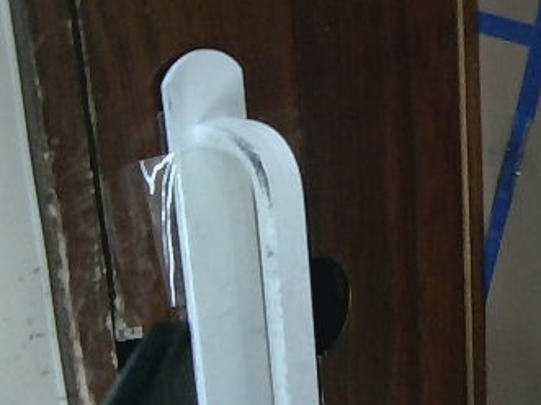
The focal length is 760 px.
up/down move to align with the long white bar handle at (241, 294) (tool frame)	Down 2.7 centimetres.
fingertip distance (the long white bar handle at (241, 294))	10.2 centimetres.
